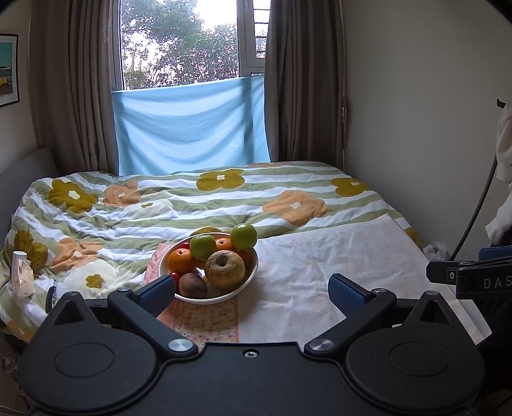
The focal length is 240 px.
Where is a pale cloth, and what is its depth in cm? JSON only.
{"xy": [320, 269], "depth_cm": 47.5}
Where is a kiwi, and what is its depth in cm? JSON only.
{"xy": [192, 285], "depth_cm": 39.4}
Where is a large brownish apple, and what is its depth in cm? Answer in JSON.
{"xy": [225, 269], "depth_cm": 40.2}
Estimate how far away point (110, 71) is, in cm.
118.7
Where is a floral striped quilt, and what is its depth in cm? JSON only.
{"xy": [192, 198], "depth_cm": 115.3}
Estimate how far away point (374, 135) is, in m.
1.212
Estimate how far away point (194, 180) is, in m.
1.294
